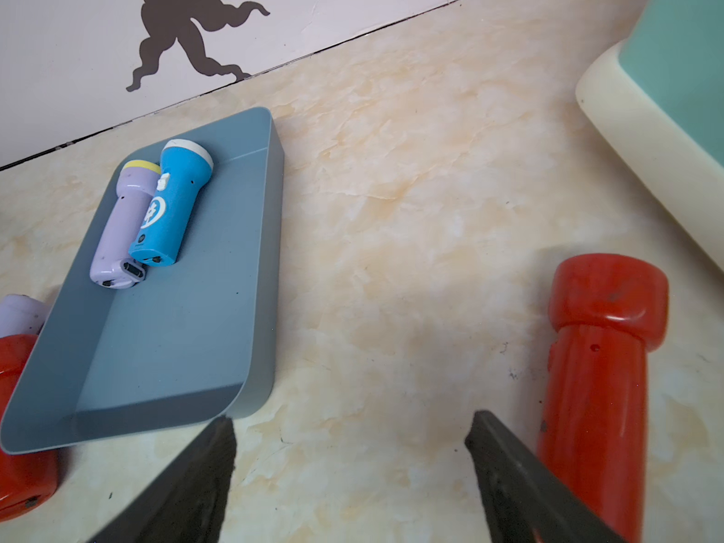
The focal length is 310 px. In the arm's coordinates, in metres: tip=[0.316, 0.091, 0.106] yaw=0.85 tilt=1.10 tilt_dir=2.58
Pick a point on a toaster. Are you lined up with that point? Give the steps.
Toaster: at (710, 85)
Spot straight below the gripper: (408, 461)
Gap right in the picture ~ 0.165 m
Gap up in the picture ~ 0.130 m
Picture right, in the arm's axes = (cos(yaw), sin(yaw)) = (cos(0.85), sin(0.85)) = (0.660, 0.751)
Picture up, in the arm's axes = (-sin(yaw), cos(yaw)) = (-0.751, 0.660)
Move = gap right * picture right + gap up * picture up = 0.165 * (0.660, 0.751) + 0.130 * (-0.751, 0.660) = (0.011, 0.210) m
Goal = tip + move = (0.316, 0.091) + (0.011, 0.210) = (0.327, 0.301) m
Length of the move = sqrt(0.011**2 + 0.210**2) = 0.210 m
Lined up (within 0.02 m)? 0.210 >= 0.02, so no
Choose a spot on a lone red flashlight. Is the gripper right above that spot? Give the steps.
Lone red flashlight: at (602, 364)
Spot straight below the gripper: (408, 461)
Gap right in the picture ~ 0.094 m
Gap up in the picture ~ 0.031 m
Picture right, in the arm's axes = (cos(yaw), sin(yaw)) = (cos(0.85), sin(0.85)) = (0.660, 0.751)
Picture up, in the arm's axes = (-sin(yaw), cos(yaw)) = (-0.751, 0.660)
Move = gap right * picture right + gap up * picture up = 0.094 * (0.660, 0.751) + 0.031 * (-0.751, 0.660) = (0.039, 0.091) m
Goal = tip + move = (0.316, 0.091) + (0.039, 0.091) = (0.355, 0.182) m
Length of the move = sqrt(0.039**2 + 0.091**2) = 0.099 m
Lined up (within 0.02 m)? 0.099 >= 0.02, so no
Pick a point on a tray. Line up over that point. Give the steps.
Tray: at (171, 343)
Spot straight below the gripper: (408, 461)
Gap right in the picture ~ -0.183 m
Gap up in the picture ~ 0.078 m
Picture right, in the arm's axes = (cos(yaw), sin(yaw)) = (cos(0.85), sin(0.85)) = (0.660, 0.751)
Picture up, in the arm's axes = (-sin(yaw), cos(yaw)) = (-0.751, 0.660)
Move = gap right * picture right + gap up * picture up = -0.183 * (0.660, 0.751) + 0.078 * (-0.751, 0.660) = (-0.179, -0.086) m
Goal = tip + move = (0.316, 0.091) + (-0.179, -0.086) = (0.137, 0.005) m
Length of the move = sqrt((-0.179)**2 + (-0.086)**2) = 0.199 m
Lined up to begin with (within 0.02 m)? 0.199 >= 0.02, so no
